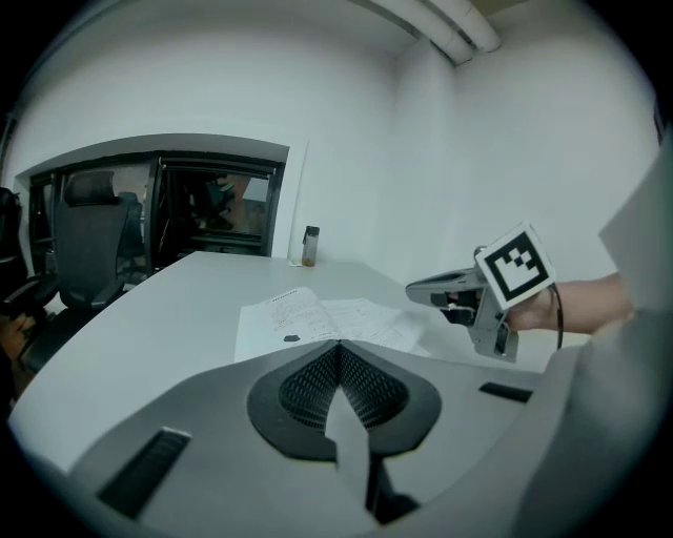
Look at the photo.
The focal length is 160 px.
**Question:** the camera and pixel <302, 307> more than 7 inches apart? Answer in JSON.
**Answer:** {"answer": true}

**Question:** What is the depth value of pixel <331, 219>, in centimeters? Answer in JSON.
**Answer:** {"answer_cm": 92.3}

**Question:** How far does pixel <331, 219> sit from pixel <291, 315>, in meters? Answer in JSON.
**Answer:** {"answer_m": 0.731}

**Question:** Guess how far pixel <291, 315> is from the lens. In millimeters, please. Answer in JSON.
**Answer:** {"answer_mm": 306}

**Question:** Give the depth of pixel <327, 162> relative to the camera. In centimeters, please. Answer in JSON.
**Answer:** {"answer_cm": 81.7}

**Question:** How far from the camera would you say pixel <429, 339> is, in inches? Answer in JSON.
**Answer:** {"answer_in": 12.7}

